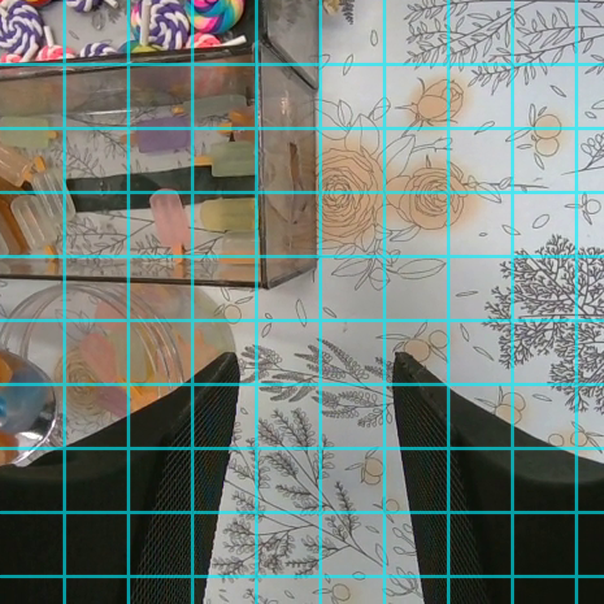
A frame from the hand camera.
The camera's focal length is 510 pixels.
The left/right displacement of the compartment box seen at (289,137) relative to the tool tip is 0.010 meters to the left.
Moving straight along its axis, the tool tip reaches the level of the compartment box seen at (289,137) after 0.087 meters.
